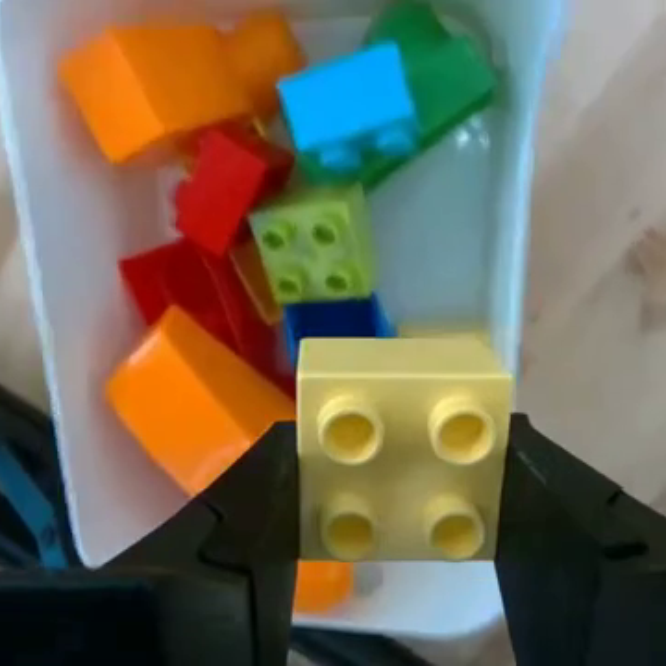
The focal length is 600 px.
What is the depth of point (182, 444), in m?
0.186
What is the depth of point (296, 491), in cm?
8.8
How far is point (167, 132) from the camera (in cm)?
16.3
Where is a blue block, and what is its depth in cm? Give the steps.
Location: (350, 113)
Endpoints: (291, 130), (410, 94)
Apparent span = sqrt((410 - 291)^2 + (130 - 94)^2) = 124 px
Physical span ≈ 3.2 cm
Distance from the camera = focal length * physical span / apparent span = 600 * 3.2 / 124 = 15.5 cm
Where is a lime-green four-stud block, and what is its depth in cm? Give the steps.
Location: (313, 234)
Endpoints: (307, 191), (318, 300)
Apparent span = sqrt((318 - 307)^2 + (300 - 191)^2) = 110 px
Physical span ≈ 3.3 cm
Distance from the camera = focal length * physical span / apparent span = 600 * 3.3 / 110 = 18.0 cm
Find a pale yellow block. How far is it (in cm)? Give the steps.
Location: (404, 398)
Endpoints: (298, 448), (505, 448)
Apparent span = 505 - 298 = 207 px
Physical span ≈ 3.1 cm
Distance from the camera = focal length * physical span / apparent span = 600 * 3.1 / 207 = 9.0 cm
